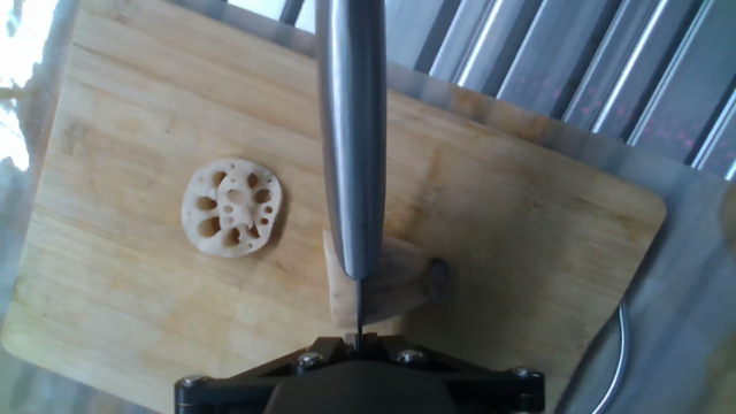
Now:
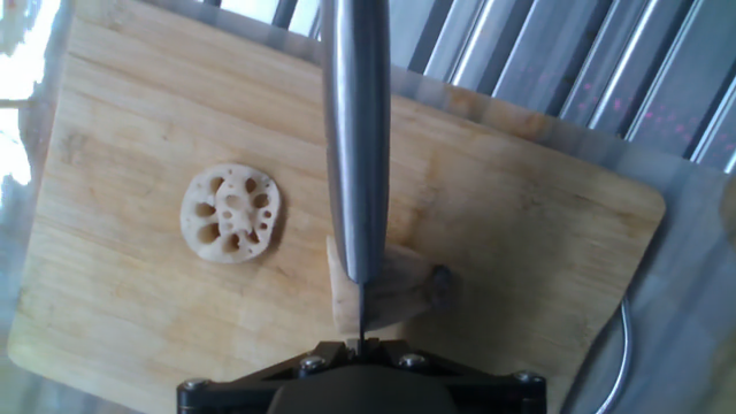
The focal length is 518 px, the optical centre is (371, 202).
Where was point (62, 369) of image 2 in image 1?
[57, 360]
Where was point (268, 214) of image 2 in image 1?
[269, 209]
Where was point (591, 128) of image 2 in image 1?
[594, 132]
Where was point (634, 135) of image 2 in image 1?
[636, 140]
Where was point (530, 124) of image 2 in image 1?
[534, 126]
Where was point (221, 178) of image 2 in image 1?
[223, 173]
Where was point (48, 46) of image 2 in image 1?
[51, 36]
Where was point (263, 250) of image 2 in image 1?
[263, 245]
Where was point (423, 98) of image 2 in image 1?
[428, 98]
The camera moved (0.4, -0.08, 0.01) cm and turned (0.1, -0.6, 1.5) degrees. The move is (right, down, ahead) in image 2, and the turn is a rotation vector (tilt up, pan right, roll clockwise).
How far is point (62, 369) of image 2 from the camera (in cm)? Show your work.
Same point in image 1: (57, 360)
Lens distortion: small
With the camera's turn undone = (57, 360) rotated by (-0.1, 0.6, -1.5) degrees = (68, 368)
Parallax in x = 68 - 62 = 6 px, too small to triangulate
Depth by eye ≈ 32.7 cm
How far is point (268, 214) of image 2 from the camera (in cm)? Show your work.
Same point in image 1: (269, 209)
Lens distortion: small
With the camera's turn undone = (269, 209) rotated by (-0.1, 0.6, -1.5) degrees = (275, 212)
Parallax in x = 275 - 268 = 7 px, too small to triangulate
Depth by eye ≈ 29.5 cm
